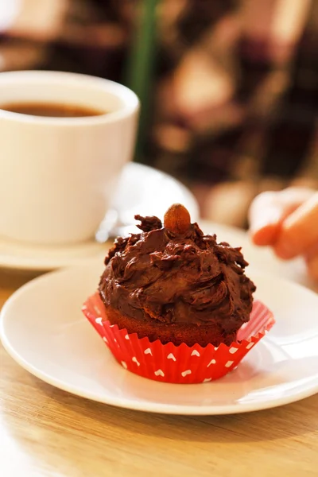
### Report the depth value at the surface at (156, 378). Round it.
It's about 40 centimeters away.

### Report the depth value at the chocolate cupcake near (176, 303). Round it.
It's about 40 centimeters away.

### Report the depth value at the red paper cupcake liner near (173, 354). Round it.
It's about 40 centimeters away.

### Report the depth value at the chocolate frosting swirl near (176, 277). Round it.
It's about 39 centimeters away.

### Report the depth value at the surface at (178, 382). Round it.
It's about 40 centimeters away.

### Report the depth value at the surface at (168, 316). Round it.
It's about 40 centimeters away.

